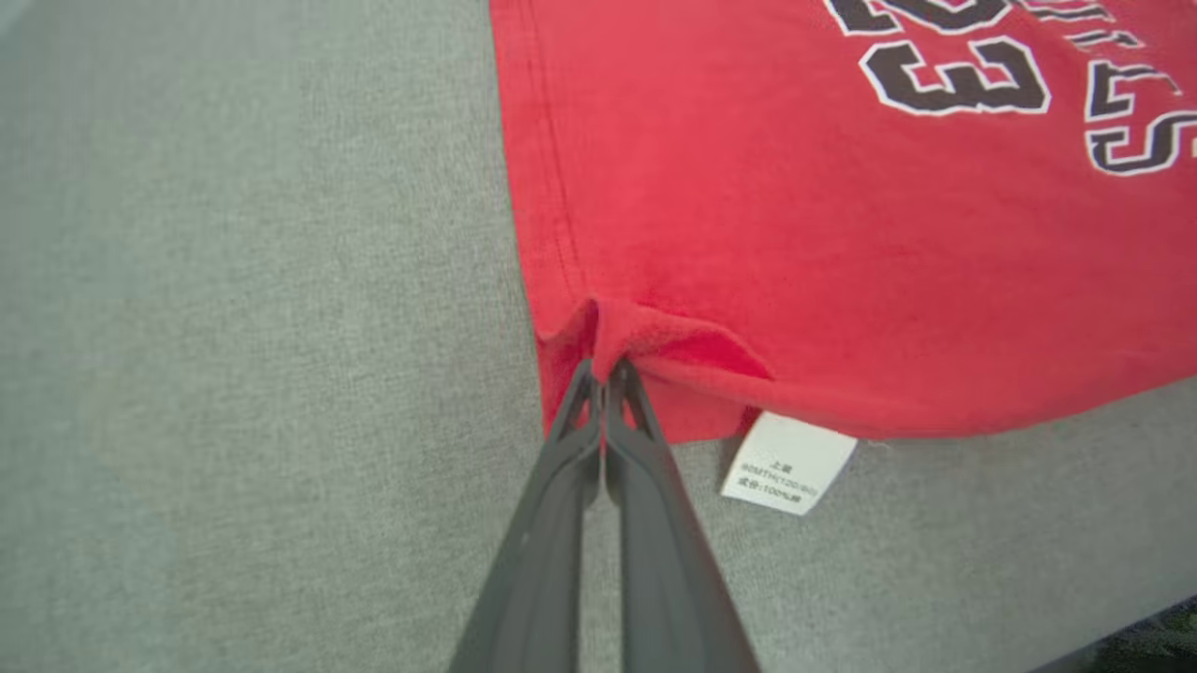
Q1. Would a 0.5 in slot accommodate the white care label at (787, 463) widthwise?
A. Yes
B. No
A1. B.

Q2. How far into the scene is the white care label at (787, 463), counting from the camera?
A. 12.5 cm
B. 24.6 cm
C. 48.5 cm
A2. A.

